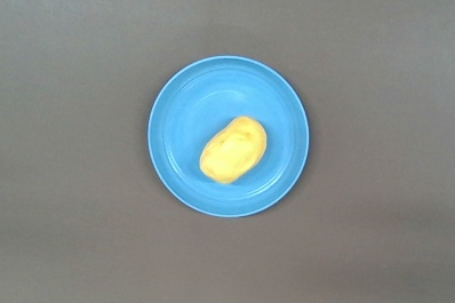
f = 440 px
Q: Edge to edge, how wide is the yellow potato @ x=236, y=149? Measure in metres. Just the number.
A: 0.058
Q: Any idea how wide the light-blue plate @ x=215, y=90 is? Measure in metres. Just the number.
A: 0.197
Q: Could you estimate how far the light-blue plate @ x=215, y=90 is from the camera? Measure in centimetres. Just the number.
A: 54.9
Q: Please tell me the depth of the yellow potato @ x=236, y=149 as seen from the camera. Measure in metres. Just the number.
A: 0.521
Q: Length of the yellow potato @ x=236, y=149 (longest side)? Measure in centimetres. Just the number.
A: 8.8
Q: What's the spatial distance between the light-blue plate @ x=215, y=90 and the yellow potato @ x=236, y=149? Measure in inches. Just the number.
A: 3.4
